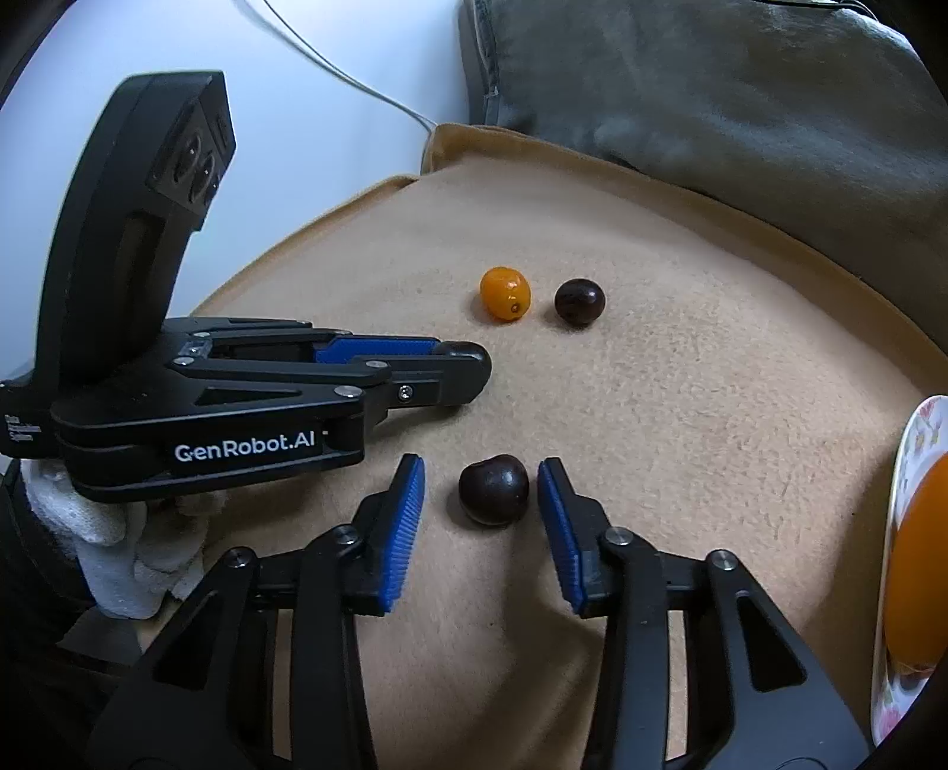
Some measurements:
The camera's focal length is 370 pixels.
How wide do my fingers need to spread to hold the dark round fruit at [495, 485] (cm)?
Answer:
2.3 cm
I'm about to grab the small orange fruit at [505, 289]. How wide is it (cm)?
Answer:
2.4 cm
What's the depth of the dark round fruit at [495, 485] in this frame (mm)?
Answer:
114 mm
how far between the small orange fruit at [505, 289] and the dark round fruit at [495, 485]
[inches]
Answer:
3.7 in
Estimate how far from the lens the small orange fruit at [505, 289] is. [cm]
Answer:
16.8 cm
